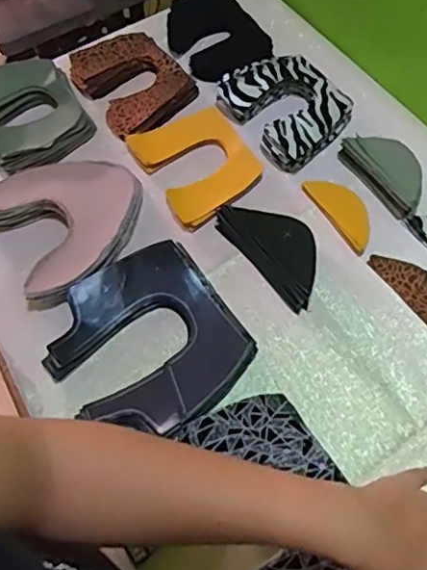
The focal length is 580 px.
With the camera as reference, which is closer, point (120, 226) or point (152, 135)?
point (120, 226)

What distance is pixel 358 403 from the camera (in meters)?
0.62

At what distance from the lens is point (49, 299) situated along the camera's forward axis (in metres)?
0.67

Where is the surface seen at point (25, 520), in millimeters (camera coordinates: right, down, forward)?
(-106, 129, 359)

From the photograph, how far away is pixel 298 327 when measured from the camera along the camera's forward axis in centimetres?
65.4

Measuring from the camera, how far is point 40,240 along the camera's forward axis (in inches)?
28.20

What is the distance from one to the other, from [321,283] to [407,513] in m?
0.29

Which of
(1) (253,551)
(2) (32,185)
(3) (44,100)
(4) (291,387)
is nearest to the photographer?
(1) (253,551)

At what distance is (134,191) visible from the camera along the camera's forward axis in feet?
2.22

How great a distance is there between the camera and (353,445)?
59.9 cm

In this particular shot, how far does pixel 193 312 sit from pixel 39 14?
620 millimetres

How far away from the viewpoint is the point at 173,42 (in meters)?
0.86

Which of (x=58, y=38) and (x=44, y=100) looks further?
(x=58, y=38)

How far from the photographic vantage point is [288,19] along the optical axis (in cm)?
86.6

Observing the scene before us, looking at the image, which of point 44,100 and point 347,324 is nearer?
point 347,324

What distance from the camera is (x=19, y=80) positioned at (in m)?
0.77

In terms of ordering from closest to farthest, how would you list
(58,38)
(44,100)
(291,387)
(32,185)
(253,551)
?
(253,551) → (291,387) → (32,185) → (44,100) → (58,38)

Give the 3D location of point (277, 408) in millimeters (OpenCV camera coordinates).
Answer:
(62, 115, 593)

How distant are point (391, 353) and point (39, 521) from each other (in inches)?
15.70

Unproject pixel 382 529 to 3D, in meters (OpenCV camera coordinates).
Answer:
(0.107, 0.151, 0.403)

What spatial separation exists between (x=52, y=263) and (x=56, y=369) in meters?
0.11

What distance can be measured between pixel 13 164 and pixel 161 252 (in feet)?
0.77

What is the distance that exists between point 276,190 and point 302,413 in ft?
0.89
